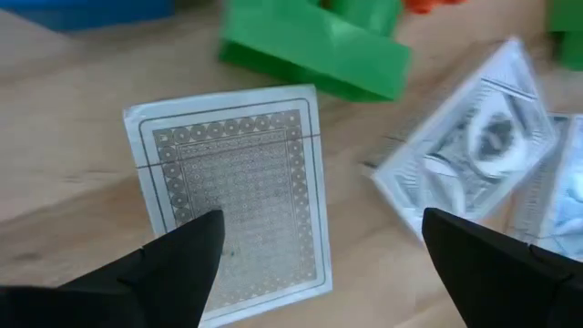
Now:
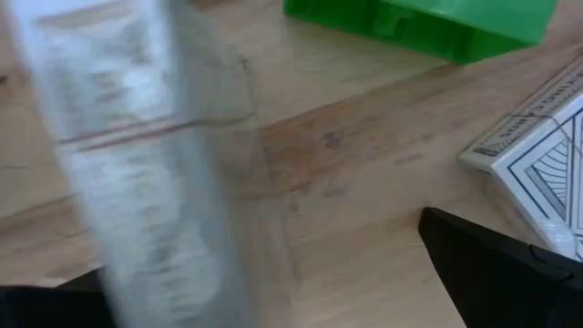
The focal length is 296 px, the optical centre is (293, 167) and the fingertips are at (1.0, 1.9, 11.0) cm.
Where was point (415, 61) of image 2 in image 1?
[321, 97]
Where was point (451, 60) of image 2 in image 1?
[343, 99]
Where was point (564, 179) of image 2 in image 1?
[415, 181]
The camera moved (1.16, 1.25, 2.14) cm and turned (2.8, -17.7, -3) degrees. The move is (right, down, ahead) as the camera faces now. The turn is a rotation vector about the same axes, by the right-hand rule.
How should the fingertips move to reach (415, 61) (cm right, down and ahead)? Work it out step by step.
In image 1: (321, 97)
Lens distortion: small
Without the rotation = (321, 97) rotated by (-2.8, 17.7, 3) degrees = (422, 111)
Shift in y = 111 - 61 = 50 px
Pixels from centre = 111 - 167 = -56 px
Depth = (focal length · move down - pixels from centre · move ahead) / shift = (296 · 1.25 - (-56) · 2.14) / 50 = (370 - (-119.84)) / 50 = 489.84 / 50 = 9.8 cm
Right of the camera = (x - centre x) · depth / focal length = (415 - 293) · 9.8 / 296 = 4.0 cm
Down from the camera = (y - centre y) · depth / focal length = (61 - 167) · 9.8 / 296 = -3.5 cm
Offset = (right, down, depth) - fingertips = (4.0, -3.5, 9.8) - (1.0, 1.9, 11.0) = (3.0, -5.4, -1.2) cm
Would the fingertips close on that exact spot? no
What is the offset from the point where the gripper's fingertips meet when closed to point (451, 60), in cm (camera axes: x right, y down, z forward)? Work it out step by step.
In image 1: (343, 99)
Lens distortion: small
Without the rotation = (343, 99) rotated by (-2.8, 17.7, 3) degrees = (448, 113)
Shift in y = 113 - 60 = 53 px
Pixels from centre = 113 - 167 = -54 px
Depth = (focal length · move down - pixels from centre · move ahead) / shift = (296 · 1.25 - (-54) · 2.14) / 53 = (370 - (-115.56)) / 53 = 485.56 / 53 = 9.2 cm
Right of the camera = (x - centre x) · depth / focal length = (451 - 293) · 9.2 / 296 = 4.9 cm
Down from the camera = (y - centre y) · depth / focal length = (60 - 167) · 9.2 / 296 = -3.3 cm
Offset = (right, down, depth) - fingertips = (4.9, -3.3, 9.2) - (1.0, 1.9, 11.0) = (3.9, -5.2, -1.8) cm
Would the fingertips close on that exact spot? no
